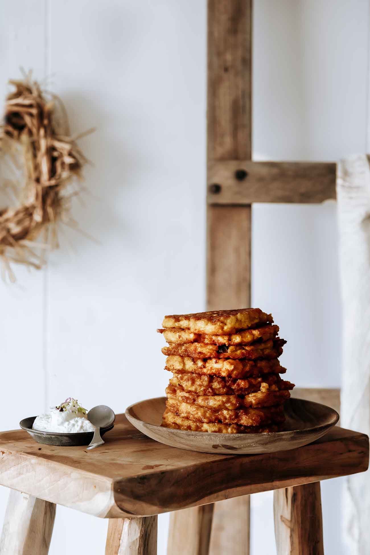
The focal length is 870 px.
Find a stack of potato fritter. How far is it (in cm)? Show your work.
Location: (224, 372)
Opposite edges: (190, 314), (260, 432)
Size in pixels = √((260 - 190)² + (432 - 314)²) = 137 px
Actual size ≈ 16.1 cm
Depth = focal length · actual size / size in pixels = 870 · 16.1 / 137 = 102.2 cm
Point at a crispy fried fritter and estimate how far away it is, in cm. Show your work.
Location: (228, 384)
Opposite edges: (170, 383), (293, 385)
Size in pixels = √((293 - 170)² + (385 - 383)²) = 123 px
Actual size ≈ 14.4 cm
Depth = focal length · actual size / size in pixels = 870 · 14.4 / 123 = 101.9 cm
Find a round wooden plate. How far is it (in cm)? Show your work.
Location: (238, 443)
Opposite edges: (131, 423), (334, 425)
Size in pixels = √((334 - 131)² + (425 - 423)²) = 203 px
Actual size ≈ 22.8 cm
Depth = focal length · actual size / size in pixels = 870 · 22.8 / 203 = 97.7 cm
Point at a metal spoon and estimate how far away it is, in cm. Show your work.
Location: (100, 421)
Opposite edges: (93, 448), (104, 404)
Size in pixels = √((104 - 93)² + (448 - 404)²) = 45 px
Actual size ≈ 5.8 cm
Depth = focal length · actual size / size in pixels = 870 · 5.8 / 45 = 112.1 cm
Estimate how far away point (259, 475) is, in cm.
99.6
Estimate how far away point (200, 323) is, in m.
1.025
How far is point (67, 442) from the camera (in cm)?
102.8
